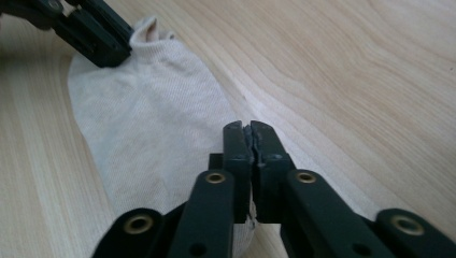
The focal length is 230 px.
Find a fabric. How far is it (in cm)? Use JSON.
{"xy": [153, 110], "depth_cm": 14.6}
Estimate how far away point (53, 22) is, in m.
0.134
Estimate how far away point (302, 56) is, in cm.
16.2
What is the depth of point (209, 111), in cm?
13.0
